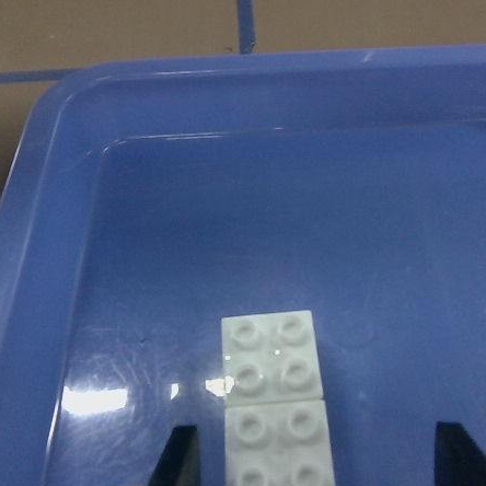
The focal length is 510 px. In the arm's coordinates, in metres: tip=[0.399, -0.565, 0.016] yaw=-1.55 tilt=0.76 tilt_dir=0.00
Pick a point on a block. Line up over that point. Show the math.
Block: pixel (279, 470)
Where the gripper would land: (315, 446)
Error right in the picture ≈ -0.011 m
Error up in the picture ≈ -0.008 m
Picture right, in the arm's axes = (cos(yaw), sin(yaw)) = (cos(-1.55), sin(-1.55)) = (0.021, -1.000)
Picture up, in the arm's axes = (-sin(yaw), cos(yaw)) = (1.000, 0.021)
Move = error right * picture right + error up * picture up = -0.011 * (0.021, -1.000) + (-0.008) * (1.000, 0.021) = (-0.008, 0.011) m
Goal = tip + move = (0.399, -0.565) + (-0.008, 0.011) = (0.391, -0.554) m
Distance to move = sqrt((-0.008)^2 + 0.011^2) = 0.014 m
Already lined up (within 0.02 m)? 0.014 < 0.02, so yes
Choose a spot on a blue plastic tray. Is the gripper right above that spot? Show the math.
Blue plastic tray: pixel (427, 197)
Where the gripper would land: (315, 446)
Error right in the picture ≈ 0.059 m
Error up in the picture ≈ 0.117 m
Picture right, in the arm's axes = (cos(yaw), sin(yaw)) = (cos(-1.55), sin(-1.55)) = (0.021, -1.000)
Picture up, in the arm's axes = (-sin(yaw), cos(yaw)) = (1.000, 0.021)
Move = error right * picture right + error up * picture up = 0.059 * (0.021, -1.000) + 0.117 * (1.000, 0.021) = (0.118, -0.057) m
Goal = tip + move = (0.399, -0.565) + (0.118, -0.057) = (0.517, -0.622) m
Distance to move = sqrt(0.118^2 + (-0.057)^2) = 0.131 m
Lined up (within 0.02 m)? 0.131 >= 0.02, so no
